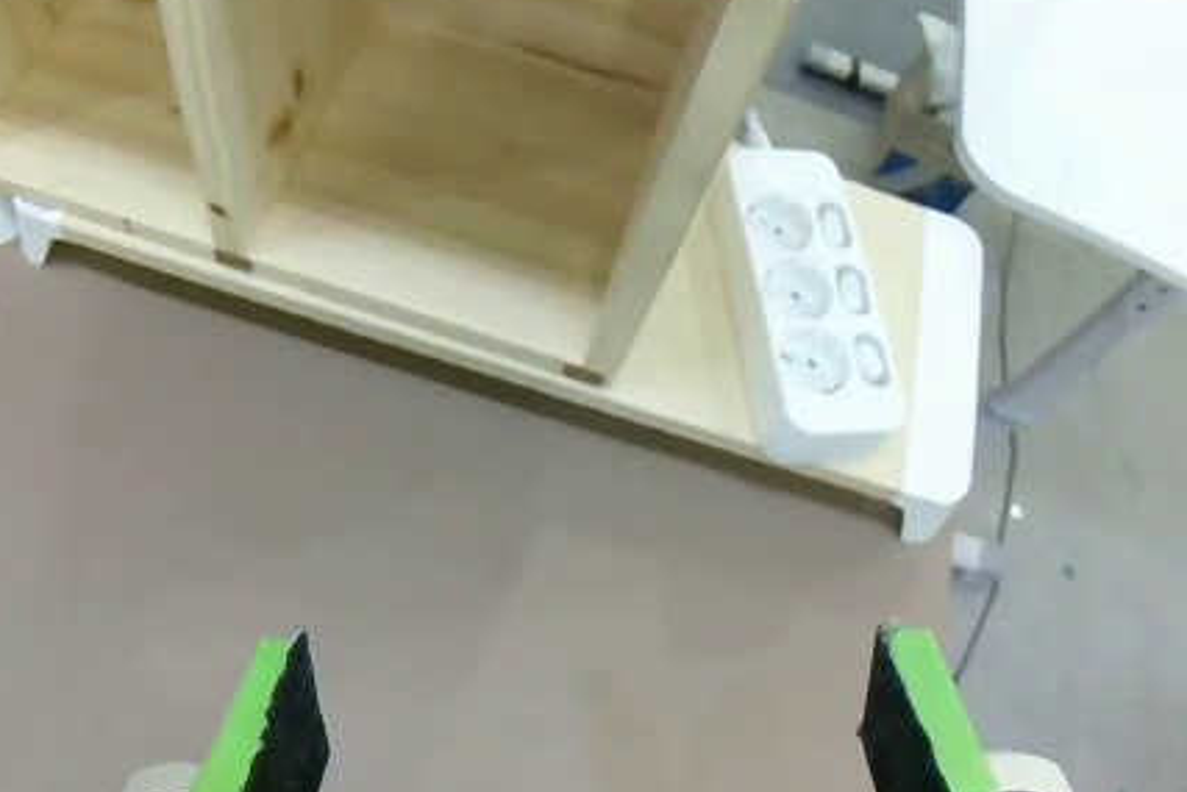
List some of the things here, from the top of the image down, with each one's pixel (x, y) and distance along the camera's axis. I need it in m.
wooden shelf: [471, 187]; 0.532 m
white power strip: [815, 348]; 0.504 m

